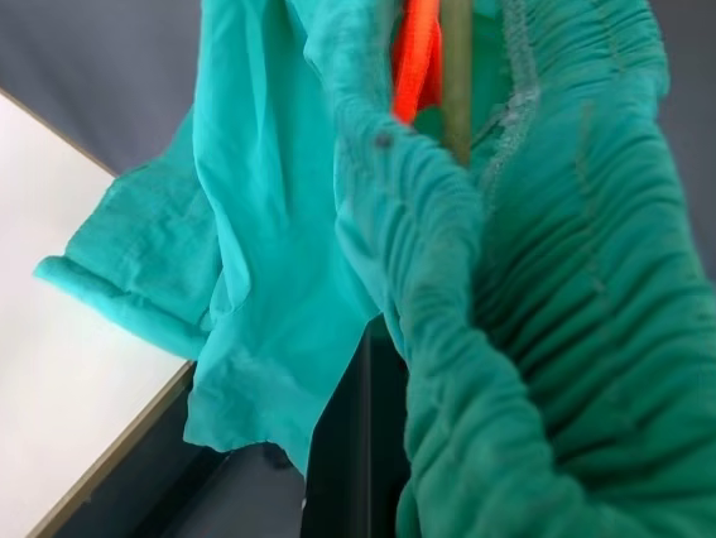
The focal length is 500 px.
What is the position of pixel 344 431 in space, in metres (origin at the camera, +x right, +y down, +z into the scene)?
(-0.002, 0.022, 0.068)

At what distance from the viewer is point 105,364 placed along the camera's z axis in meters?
0.240

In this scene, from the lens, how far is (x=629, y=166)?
68mm

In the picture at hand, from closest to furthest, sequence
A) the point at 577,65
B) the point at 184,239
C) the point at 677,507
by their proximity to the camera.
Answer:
the point at 677,507 → the point at 577,65 → the point at 184,239

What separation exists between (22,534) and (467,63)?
0.256m

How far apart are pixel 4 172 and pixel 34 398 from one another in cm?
14.0

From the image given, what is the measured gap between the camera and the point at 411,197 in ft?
0.233

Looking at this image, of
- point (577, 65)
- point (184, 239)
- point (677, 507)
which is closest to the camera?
point (677, 507)

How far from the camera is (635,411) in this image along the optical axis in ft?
0.218

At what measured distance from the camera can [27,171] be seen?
0.954ft

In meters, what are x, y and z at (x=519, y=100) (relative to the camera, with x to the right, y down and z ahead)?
(0.029, -0.030, 0.088)

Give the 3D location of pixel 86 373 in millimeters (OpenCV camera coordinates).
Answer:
(-131, 50, 239)

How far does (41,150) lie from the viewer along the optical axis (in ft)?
0.977

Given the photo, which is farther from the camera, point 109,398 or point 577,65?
point 109,398

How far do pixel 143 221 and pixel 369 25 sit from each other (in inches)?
4.97

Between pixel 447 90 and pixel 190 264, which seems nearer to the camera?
pixel 447 90

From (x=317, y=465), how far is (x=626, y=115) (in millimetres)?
69

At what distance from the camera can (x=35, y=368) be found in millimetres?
241

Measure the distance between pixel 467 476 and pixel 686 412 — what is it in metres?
0.031

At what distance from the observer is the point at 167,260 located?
0.606 feet

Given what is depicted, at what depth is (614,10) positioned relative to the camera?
90 millimetres

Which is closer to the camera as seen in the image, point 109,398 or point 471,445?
point 471,445
